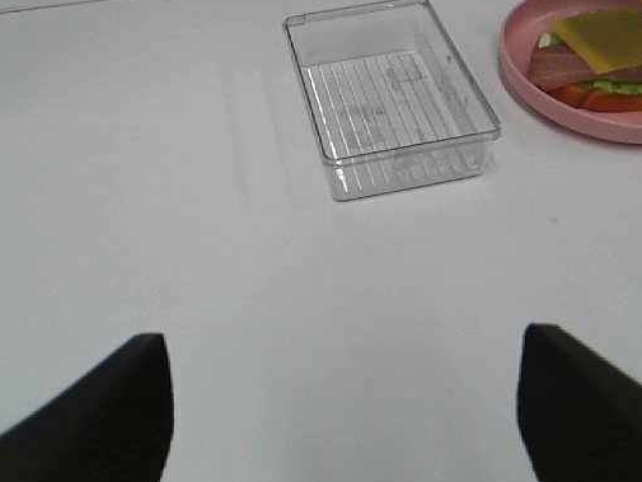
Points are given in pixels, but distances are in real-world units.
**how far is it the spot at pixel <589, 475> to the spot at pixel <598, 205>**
I get 409mm.

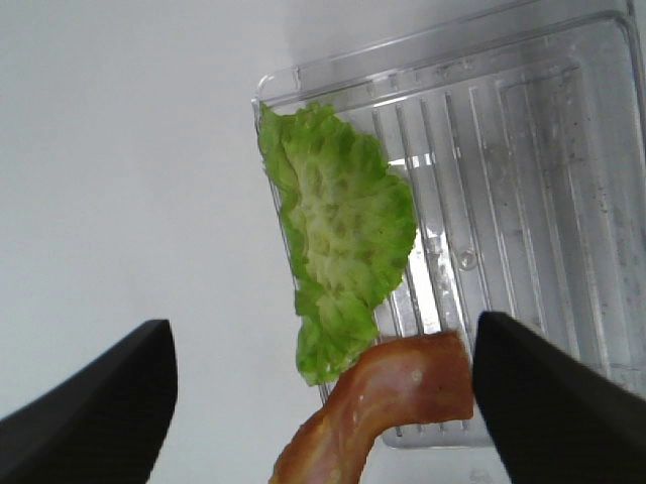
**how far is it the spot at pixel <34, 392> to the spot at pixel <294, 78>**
I get 259mm.

